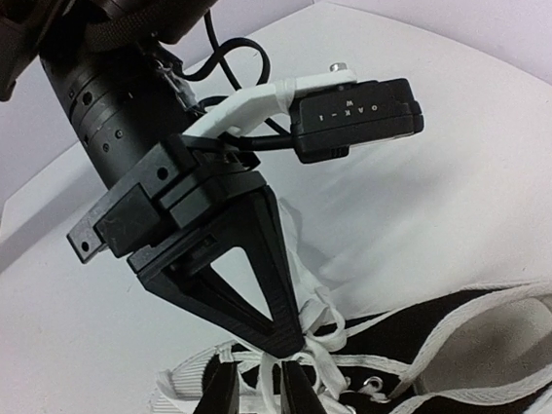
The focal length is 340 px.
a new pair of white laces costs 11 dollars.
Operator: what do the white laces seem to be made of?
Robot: they look like they're made of woven fabric.
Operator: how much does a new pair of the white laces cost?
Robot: 11 dollars
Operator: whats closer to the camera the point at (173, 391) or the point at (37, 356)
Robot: point at (173, 391)
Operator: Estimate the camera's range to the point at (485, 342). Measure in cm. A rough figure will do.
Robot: 16
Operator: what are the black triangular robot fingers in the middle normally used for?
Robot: gripping and holding things
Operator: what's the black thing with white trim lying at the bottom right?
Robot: a sneaker
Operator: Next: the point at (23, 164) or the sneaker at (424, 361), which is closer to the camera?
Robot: sneaker at (424, 361)
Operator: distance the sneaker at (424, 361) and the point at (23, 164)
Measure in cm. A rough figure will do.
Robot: 63
